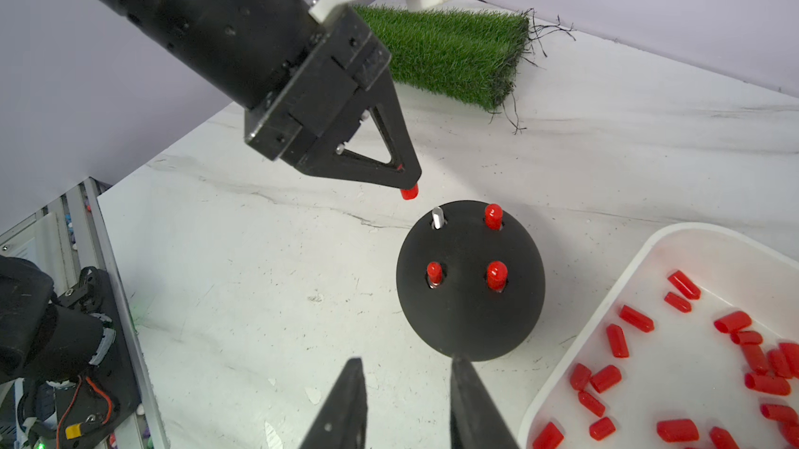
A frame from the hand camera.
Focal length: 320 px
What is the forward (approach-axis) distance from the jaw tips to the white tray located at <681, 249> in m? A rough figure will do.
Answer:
About 0.16 meters.
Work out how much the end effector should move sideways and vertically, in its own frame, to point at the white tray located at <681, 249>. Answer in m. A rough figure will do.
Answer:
It's 0.23 meters to the right and 0.07 meters down.
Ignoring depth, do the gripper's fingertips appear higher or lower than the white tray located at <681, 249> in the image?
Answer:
In the image, the gripper's fingertips appear lower than the white tray located at <681, 249>.
